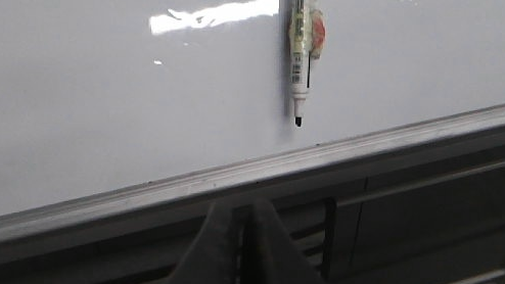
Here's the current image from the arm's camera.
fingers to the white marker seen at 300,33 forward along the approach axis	265 mm
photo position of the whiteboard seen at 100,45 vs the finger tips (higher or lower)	higher
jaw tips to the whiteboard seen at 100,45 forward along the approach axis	257 mm
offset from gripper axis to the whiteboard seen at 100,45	left by 97 mm; down by 23 mm
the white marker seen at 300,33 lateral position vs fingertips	right by 48 mm
